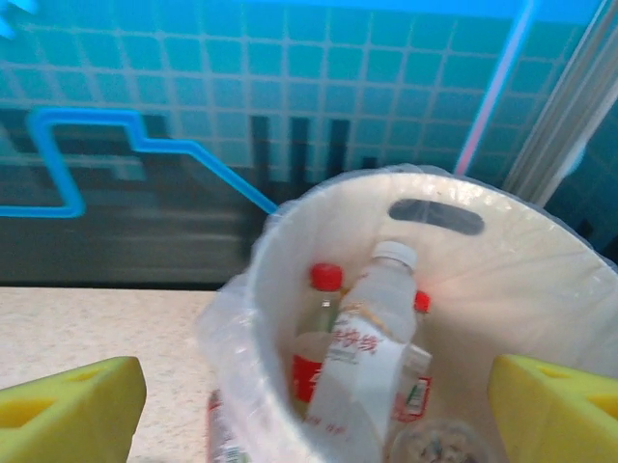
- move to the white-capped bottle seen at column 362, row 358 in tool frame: right: 37 mm; down: 138 mm; forward: 148 mm
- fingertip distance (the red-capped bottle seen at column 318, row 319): 269 mm
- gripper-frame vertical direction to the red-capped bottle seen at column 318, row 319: down
